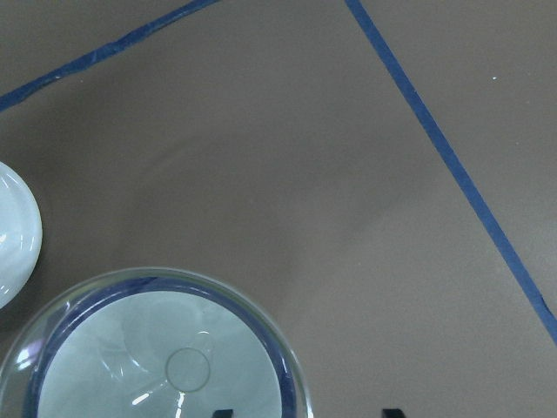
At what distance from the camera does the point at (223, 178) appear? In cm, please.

It's about 27.3cm away.

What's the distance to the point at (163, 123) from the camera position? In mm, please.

The point at (163, 123) sits about 275mm away.

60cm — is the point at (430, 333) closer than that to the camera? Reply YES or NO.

YES.

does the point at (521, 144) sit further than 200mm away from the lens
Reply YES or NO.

YES.

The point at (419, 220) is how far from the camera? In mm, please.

276mm, roughly.

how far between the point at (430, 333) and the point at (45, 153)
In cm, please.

roughly 28.2cm

